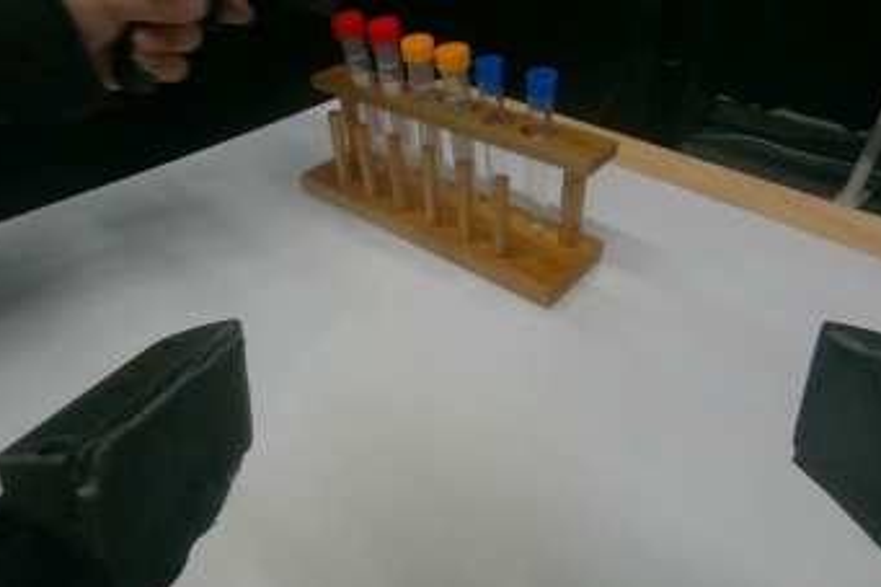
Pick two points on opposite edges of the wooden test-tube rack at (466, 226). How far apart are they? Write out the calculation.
Physical size ≈ 9.3 cm
Edges: (433, 252), (470, 115)
Size in the image = sqrt((470 - 433)^2 + (252 - 115)^2) = 142 px
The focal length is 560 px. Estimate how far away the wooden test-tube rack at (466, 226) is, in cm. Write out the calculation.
Distance from the camera = focal length * physical size / size in the image = 560 * 9.3 / 142 = 36.7 cm
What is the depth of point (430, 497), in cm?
25.5
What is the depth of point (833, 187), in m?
1.639
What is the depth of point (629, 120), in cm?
158.7
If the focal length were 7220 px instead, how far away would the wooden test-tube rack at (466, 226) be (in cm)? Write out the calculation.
Distance from the camera = focal length * physical size / size in the image = 7220 * 9.3 / 142 = 472.9 cm
